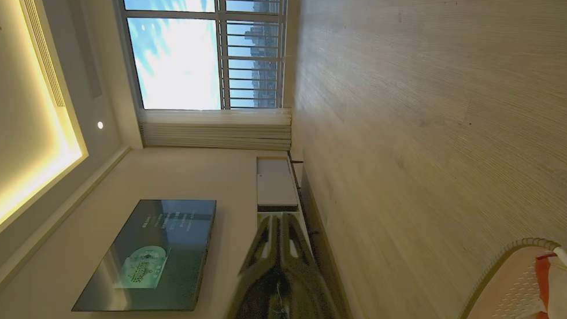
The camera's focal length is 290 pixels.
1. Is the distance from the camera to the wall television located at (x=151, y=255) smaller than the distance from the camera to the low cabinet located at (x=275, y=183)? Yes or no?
Yes.
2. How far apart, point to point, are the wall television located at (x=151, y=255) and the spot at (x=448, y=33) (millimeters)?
Straight line: 2147 millimeters.
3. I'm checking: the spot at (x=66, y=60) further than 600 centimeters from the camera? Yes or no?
No.
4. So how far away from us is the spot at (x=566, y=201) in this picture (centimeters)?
Maybe 45.7 centimeters.
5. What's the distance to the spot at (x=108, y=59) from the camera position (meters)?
Around 3.561 meters.
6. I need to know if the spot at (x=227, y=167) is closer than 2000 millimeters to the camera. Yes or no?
No.
